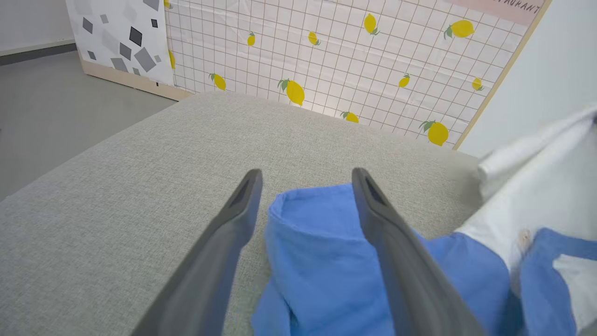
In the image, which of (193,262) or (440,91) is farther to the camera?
(440,91)

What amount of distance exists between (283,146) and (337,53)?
65.0 cm

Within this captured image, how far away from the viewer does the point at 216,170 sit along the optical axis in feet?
0.820

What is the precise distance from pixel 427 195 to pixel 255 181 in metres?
0.248

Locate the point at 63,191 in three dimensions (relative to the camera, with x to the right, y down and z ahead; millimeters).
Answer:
(-220, 31, 204)

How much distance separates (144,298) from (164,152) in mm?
164

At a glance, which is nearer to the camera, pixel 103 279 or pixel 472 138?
pixel 103 279

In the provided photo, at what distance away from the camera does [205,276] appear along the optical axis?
61 mm

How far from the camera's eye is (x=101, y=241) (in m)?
0.170

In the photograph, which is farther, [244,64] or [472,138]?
[472,138]

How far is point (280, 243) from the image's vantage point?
15.2 cm

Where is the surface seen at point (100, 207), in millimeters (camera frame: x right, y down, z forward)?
(-174, 43, 195)

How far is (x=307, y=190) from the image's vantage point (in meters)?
0.216

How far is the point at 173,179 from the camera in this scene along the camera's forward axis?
231 mm

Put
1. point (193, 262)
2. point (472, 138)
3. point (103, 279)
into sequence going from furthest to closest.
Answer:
point (472, 138) > point (103, 279) > point (193, 262)

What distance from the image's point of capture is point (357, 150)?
32.9 cm

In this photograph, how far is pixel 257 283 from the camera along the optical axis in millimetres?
163

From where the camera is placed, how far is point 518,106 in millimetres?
917

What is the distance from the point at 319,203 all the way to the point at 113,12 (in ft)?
4.083

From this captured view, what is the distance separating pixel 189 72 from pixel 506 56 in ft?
3.885

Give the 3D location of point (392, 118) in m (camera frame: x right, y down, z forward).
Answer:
(0.375, -0.161, 0.895)

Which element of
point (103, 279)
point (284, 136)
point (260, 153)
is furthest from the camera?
point (284, 136)

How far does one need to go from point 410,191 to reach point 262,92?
810 millimetres
